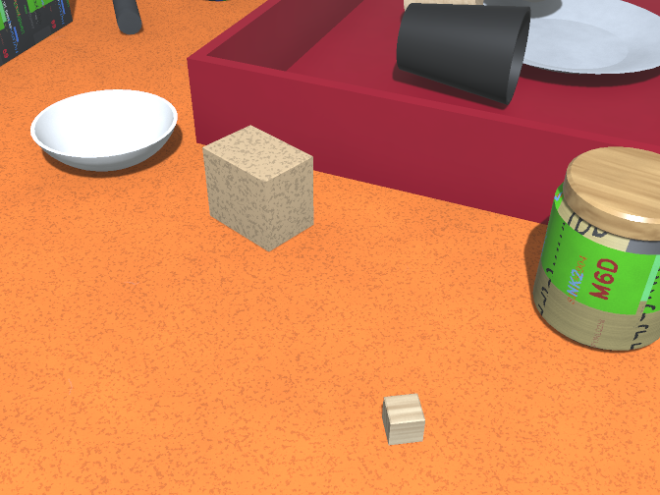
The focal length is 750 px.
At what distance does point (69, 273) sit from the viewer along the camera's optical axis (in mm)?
496

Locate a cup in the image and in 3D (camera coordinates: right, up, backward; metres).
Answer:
(466, 46), at (0.118, 0.174, -0.644)

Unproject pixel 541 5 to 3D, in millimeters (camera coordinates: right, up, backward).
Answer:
(247, 282, -861)

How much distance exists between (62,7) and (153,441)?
58.3 cm

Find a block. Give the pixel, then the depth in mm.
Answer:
(403, 418), 379 mm

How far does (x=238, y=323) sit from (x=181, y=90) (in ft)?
1.060

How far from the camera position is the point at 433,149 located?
1.785 ft

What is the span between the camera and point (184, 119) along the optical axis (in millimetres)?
662

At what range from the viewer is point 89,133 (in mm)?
630

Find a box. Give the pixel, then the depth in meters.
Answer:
(259,187), 0.486 meters

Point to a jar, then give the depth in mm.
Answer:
(619, 247), 393 mm

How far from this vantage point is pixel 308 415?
40.3 cm

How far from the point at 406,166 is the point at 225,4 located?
1.414ft

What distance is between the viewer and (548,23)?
0.838m

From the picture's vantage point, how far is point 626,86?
2.363 ft

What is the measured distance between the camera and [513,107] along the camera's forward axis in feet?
2.239

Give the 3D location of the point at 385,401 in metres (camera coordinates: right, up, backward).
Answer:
(0.029, -0.080, -0.388)

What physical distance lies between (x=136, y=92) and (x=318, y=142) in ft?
0.560
